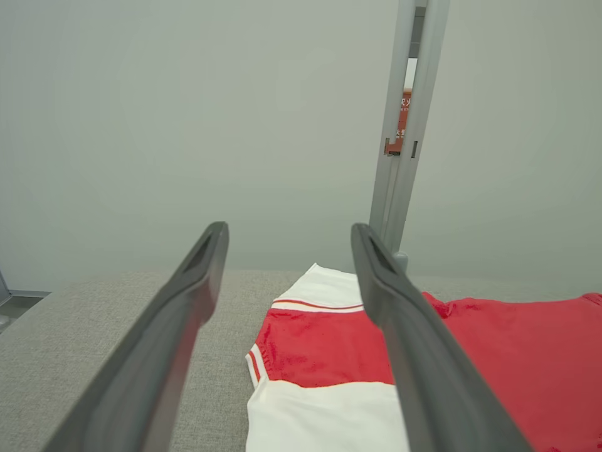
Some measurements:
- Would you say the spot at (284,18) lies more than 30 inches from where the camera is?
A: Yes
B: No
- B
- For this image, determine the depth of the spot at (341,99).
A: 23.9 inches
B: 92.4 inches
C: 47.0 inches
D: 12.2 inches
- A
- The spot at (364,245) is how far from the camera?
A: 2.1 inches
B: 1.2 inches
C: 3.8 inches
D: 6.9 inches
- C
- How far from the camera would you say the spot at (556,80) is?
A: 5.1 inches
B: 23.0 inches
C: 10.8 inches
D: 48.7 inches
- B
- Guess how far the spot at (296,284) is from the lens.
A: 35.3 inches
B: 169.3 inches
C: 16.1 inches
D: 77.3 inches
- C
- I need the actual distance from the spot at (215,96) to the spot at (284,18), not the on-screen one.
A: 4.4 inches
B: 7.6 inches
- B
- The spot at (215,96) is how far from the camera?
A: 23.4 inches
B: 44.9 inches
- A
